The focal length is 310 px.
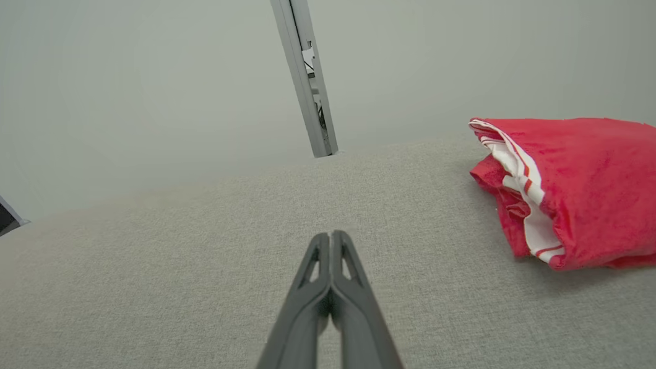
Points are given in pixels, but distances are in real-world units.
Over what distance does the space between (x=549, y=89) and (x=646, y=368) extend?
70.9cm

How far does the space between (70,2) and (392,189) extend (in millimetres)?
788

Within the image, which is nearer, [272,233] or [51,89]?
[272,233]

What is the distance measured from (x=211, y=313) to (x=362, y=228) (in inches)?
6.26

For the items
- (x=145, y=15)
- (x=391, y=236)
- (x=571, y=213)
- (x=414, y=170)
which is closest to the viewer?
(x=571, y=213)

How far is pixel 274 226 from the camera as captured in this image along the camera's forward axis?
13.39 inches

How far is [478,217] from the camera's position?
28.6 centimetres

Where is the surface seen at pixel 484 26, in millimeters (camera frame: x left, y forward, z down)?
(-322, 655, -324)

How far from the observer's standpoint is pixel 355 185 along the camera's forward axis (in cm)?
38.3

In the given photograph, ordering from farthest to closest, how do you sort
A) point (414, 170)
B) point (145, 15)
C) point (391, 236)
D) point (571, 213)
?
1. point (145, 15)
2. point (414, 170)
3. point (391, 236)
4. point (571, 213)

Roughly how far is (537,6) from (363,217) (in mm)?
627

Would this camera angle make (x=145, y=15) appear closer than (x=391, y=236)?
No

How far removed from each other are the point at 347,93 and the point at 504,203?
1.755 ft

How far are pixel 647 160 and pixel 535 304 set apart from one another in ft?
0.464

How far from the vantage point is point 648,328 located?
176 millimetres

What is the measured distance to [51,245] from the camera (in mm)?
450

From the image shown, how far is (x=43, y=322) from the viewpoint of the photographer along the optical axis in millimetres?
291

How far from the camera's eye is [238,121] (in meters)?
0.769

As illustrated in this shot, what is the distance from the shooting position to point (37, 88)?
73.9cm

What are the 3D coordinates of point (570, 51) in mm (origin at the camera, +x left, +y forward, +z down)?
(-516, 666, -284)

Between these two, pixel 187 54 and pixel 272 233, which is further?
pixel 187 54

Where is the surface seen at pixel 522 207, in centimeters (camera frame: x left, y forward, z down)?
(-15.1, 23.8, 1.7)

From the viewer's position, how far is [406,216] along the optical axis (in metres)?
0.307
